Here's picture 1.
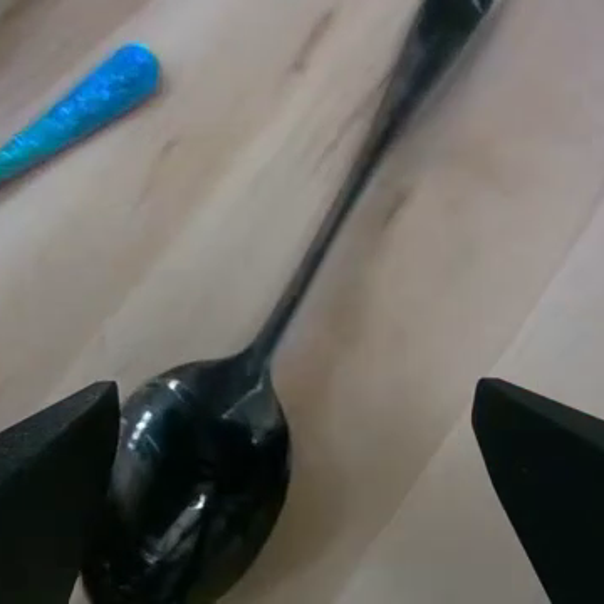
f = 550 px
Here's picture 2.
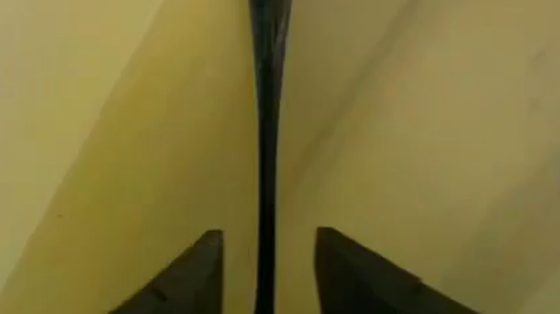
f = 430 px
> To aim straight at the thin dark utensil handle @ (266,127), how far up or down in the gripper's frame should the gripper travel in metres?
0.023 meters up
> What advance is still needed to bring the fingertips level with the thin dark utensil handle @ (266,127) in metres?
0.030 meters
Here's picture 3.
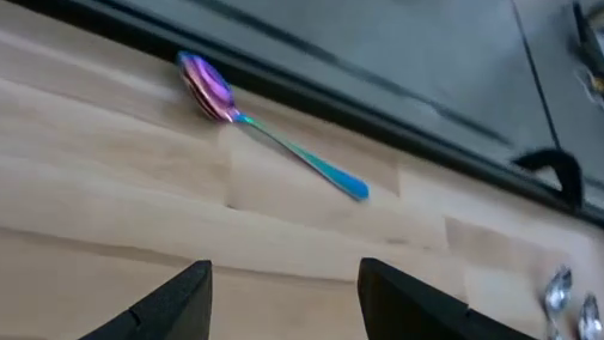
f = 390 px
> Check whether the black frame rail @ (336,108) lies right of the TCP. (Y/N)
Y
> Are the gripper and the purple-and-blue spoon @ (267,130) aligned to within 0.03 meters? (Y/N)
Y
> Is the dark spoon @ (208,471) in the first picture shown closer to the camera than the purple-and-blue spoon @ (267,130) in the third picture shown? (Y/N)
Y
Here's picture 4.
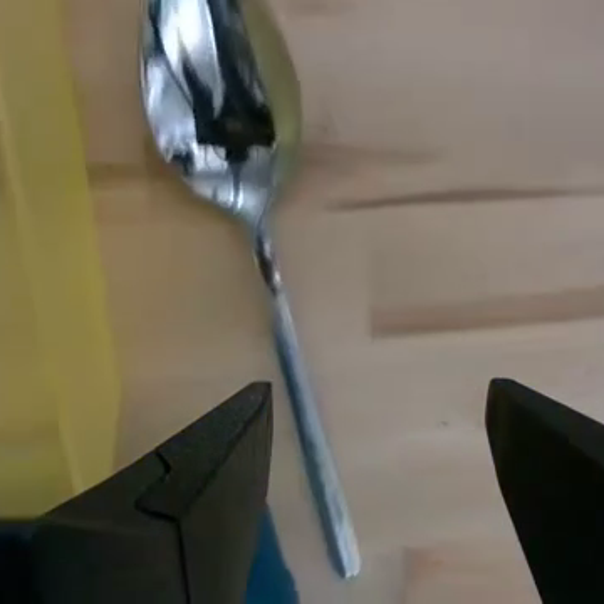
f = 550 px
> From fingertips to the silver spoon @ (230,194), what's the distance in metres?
0.074 meters
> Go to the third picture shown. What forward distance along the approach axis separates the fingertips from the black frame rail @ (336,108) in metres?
0.225 meters
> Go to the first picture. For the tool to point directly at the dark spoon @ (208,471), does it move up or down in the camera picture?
down
